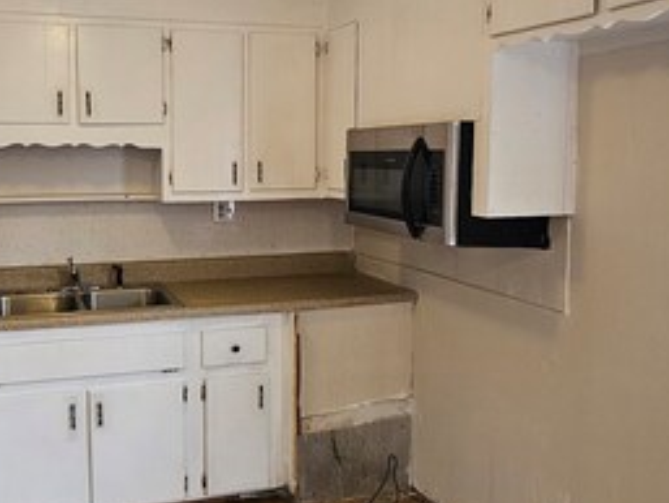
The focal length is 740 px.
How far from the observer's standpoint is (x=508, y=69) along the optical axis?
7.19ft

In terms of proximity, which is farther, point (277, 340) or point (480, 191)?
point (277, 340)

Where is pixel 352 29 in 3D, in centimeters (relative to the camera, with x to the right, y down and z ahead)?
(6, -90, 300)

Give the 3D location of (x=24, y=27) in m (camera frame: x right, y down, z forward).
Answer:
(-1.19, -0.86, 2.64)

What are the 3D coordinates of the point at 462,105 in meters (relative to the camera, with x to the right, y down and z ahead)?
(0.37, -0.45, 2.32)

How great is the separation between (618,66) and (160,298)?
1934 mm

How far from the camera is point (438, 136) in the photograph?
2.30 meters

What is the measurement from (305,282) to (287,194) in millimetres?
410

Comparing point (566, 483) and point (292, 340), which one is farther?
point (292, 340)

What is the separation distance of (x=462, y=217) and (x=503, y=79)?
412 millimetres

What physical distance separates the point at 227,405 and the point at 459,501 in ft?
3.01

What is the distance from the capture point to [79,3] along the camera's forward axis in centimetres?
273

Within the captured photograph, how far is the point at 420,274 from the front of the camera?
306cm

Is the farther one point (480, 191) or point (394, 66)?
point (394, 66)

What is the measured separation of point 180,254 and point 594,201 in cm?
180

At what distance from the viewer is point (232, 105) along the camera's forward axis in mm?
3058

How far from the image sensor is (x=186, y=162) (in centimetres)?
300

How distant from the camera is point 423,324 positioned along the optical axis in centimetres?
305

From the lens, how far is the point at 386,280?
3.36m

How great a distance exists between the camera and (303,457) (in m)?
2.97

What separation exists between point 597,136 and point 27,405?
6.66 ft
